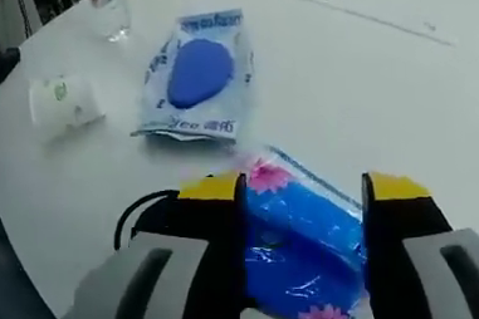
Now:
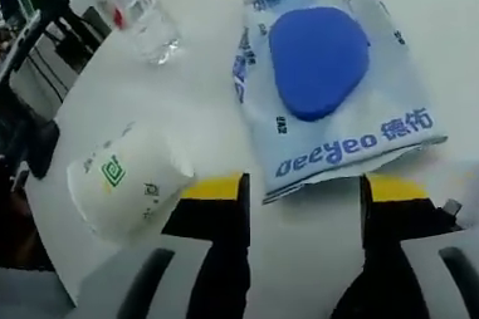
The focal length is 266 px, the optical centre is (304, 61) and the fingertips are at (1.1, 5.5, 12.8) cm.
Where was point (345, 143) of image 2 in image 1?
[183, 122]
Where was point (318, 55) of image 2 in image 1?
[199, 72]
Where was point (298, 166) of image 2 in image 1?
[155, 124]
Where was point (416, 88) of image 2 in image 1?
[240, 110]
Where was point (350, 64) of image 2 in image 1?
[212, 84]
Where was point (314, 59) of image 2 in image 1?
[195, 74]
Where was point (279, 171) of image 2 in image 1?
[146, 124]
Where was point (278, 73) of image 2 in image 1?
[173, 74]
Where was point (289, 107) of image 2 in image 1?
[169, 95]
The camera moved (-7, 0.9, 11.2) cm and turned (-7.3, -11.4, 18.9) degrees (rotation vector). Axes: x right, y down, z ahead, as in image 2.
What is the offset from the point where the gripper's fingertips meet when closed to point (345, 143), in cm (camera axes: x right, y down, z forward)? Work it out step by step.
Match in image 1: (183, 122)
Lens distortion: too large to triangulate
Depth by eye ~ 13.9 cm
Right of the camera = (x - centre x) * depth / focal length = (345 - 304) * 13.9 / 266 = 2.1 cm
Down from the camera = (y - centre y) * depth / focal length = (143 - 61) * 13.9 / 266 = 4.3 cm
From the fingertips = (right, down, depth) - fingertips = (2.1, 4.3, 13.9) - (1.1, 5.5, 12.8) = (1.0, -1.2, 1.1) cm
Would the fingertips close on that exact spot? maybe
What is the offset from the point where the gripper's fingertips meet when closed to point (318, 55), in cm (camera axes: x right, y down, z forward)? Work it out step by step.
Match in image 1: (199, 72)
Lens distortion: too large to triangulate
Depth by eye ~ 19.8 cm
Right of the camera = (x - centre x) * depth / focal length = (318 - 304) * 19.8 / 266 = 1.0 cm
Down from the camera = (y - centre y) * depth / focal length = (55 - 61) * 19.8 / 266 = -0.4 cm
From the fingertips = (right, down, depth) - fingertips = (1.0, -0.4, 19.8) - (1.1, 5.5, 12.8) = (-0.1, -5.9, 7.0) cm
Would the fingertips close on that exact spot? no
